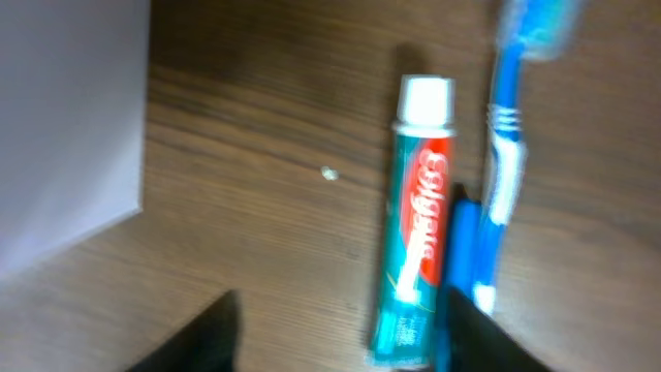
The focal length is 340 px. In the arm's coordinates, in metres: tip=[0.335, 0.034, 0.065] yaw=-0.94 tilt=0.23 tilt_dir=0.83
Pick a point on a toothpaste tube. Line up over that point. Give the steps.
Toothpaste tube: at (400, 347)
Going straight down, the gripper lands at: (334, 224)
Error right in the image ≈ 0.033 m
Error up in the image ≈ -0.060 m
Image right, in the arm's axes = (cos(yaw), sin(yaw)) = (cos(-0.94), sin(-0.94)) = (0.590, -0.808)
Image up, in the arm's axes = (-sin(yaw), cos(yaw)) = (0.808, 0.590)
Move = error right · image right + error up · image up = 0.033 · (0.590, -0.808) + (-0.060) · (0.808, 0.590) = (-0.029, -0.062) m
New position = tip + move = (0.335, 0.034) + (-0.029, -0.062) = (0.306, -0.028) m
Distance to move = √((-0.029)² + (-0.062)²) = 0.068 m
Lined up to begin with (within 0.02 m)? 0.068 ≥ 0.02, so no
